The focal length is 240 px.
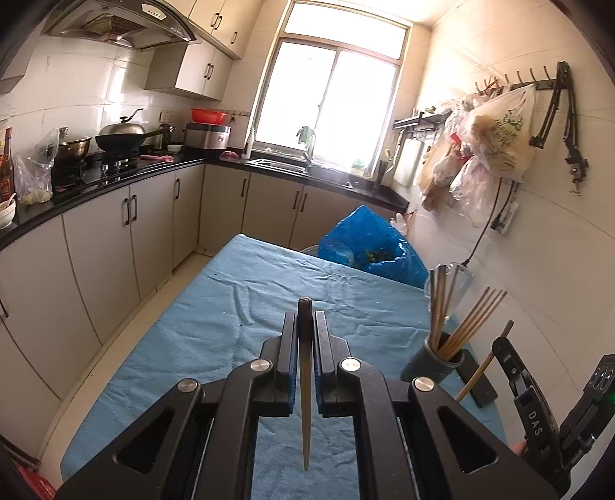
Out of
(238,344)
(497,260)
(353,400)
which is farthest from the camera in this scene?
(497,260)

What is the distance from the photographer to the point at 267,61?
1.546 metres

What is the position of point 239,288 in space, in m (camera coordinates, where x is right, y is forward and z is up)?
(-0.139, 0.483, -0.065)

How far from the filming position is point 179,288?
1.420 meters

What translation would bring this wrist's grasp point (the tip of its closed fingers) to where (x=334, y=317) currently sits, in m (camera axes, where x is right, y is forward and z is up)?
(0.061, 0.354, -0.091)

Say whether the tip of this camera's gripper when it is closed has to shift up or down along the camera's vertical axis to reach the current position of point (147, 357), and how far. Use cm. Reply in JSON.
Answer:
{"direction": "down", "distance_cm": 11.4}

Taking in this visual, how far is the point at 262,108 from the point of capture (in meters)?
1.848

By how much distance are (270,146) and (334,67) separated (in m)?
0.976

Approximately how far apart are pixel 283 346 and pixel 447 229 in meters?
1.094

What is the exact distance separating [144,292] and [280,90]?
1.972 metres

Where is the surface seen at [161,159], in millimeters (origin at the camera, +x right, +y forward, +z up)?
(-841, 1106, 572)

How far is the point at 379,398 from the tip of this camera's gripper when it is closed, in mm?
75

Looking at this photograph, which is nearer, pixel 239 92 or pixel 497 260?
pixel 497 260

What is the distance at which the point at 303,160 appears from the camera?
1967mm

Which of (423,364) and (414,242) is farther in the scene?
(414,242)

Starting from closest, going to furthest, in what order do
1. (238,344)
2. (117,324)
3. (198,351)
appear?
(198,351), (238,344), (117,324)

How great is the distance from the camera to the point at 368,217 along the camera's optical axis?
0.894m

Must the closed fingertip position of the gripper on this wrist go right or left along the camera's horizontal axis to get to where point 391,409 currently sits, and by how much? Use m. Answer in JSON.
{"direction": "right", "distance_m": 0.025}

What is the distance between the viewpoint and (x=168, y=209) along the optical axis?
1.207 meters

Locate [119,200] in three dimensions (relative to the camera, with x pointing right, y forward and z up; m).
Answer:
(-0.805, 0.767, 0.245)

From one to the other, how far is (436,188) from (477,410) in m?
0.997

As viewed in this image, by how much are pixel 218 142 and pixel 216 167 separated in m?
0.182

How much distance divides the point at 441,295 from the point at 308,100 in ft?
6.838

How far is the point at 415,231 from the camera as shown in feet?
4.227

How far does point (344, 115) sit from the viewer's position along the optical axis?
71.24 inches

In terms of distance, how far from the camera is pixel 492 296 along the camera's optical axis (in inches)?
12.63

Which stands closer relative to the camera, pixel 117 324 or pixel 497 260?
pixel 497 260
